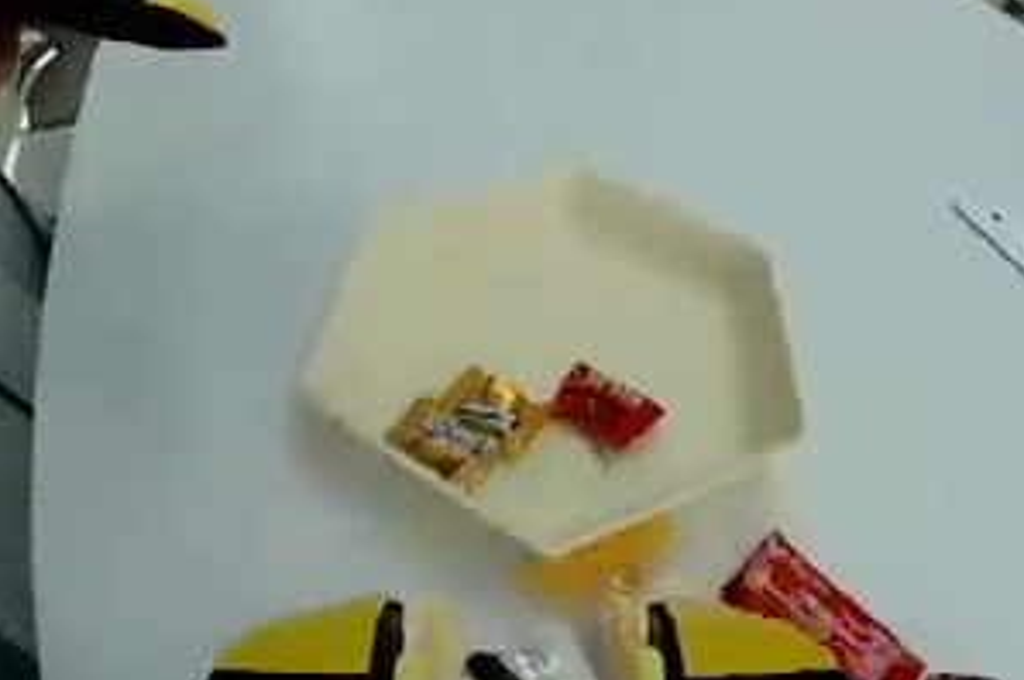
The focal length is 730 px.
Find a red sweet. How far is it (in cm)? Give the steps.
Location: (599, 406)
Opposite edges: (558, 388), (644, 433)
Span in pixels = √((644 - 558)² + (433 - 388)²) = 97 px
True span ≈ 4.1 cm
Depth = focal length · true span / span in pixels = 730 · 4.1 / 97 = 30.9 cm
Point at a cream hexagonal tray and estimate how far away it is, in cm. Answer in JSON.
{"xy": [530, 279], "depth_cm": 36.7}
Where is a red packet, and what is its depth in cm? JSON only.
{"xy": [785, 588], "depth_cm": 23.8}
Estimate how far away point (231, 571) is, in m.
0.24
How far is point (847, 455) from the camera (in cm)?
30.1
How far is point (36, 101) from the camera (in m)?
1.24
